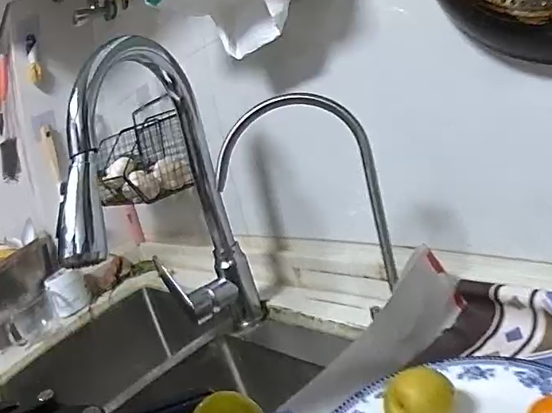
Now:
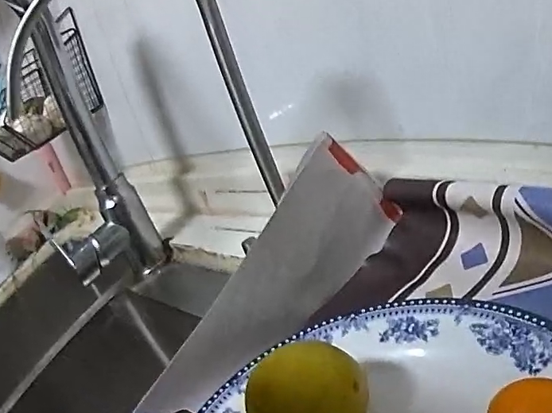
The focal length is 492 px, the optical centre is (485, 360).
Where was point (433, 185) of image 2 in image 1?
[490, 286]
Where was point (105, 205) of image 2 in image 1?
[220, 265]
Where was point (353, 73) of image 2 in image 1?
[438, 203]
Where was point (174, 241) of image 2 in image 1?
[271, 303]
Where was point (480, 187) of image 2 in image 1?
[520, 289]
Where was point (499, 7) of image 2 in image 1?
[540, 175]
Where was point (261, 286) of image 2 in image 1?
[379, 341]
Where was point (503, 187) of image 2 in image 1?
[535, 290]
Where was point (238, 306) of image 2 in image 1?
[362, 353]
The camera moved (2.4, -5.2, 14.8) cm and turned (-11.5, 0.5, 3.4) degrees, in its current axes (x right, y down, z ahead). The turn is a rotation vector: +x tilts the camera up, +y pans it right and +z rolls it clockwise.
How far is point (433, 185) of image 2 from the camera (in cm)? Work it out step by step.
In image 1: (490, 286)
Lens distortion: too large to triangulate
Depth by eye: about 27.3 cm
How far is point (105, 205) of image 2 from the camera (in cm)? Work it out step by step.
In image 1: (220, 265)
Lens distortion: too large to triangulate
Depth by eye: about 34.3 cm
